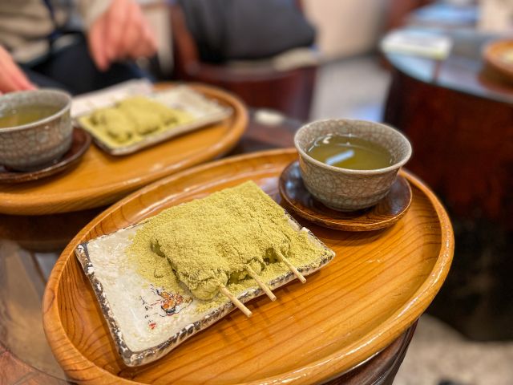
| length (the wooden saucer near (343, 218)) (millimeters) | 109 |
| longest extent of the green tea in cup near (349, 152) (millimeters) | 76 |
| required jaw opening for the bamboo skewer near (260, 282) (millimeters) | 4 |
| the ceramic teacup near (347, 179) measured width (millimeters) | 91 |
